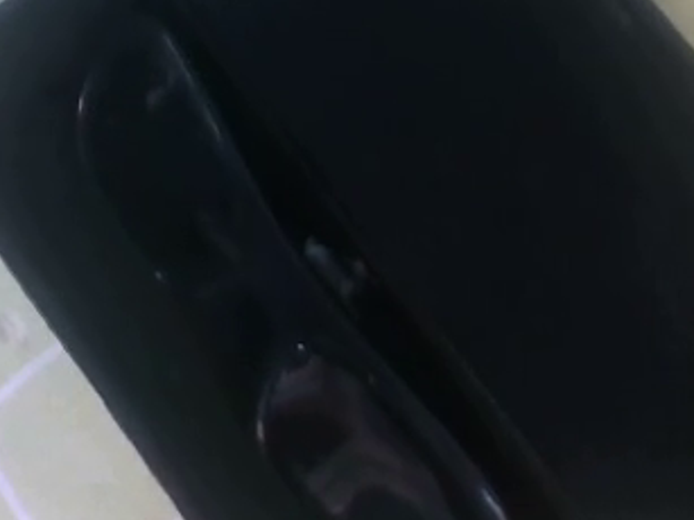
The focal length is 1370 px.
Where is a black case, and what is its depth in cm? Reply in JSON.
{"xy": [559, 191], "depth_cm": 23.9}
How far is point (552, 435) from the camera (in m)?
0.245
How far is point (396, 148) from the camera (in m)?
0.254
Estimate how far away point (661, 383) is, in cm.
23.4
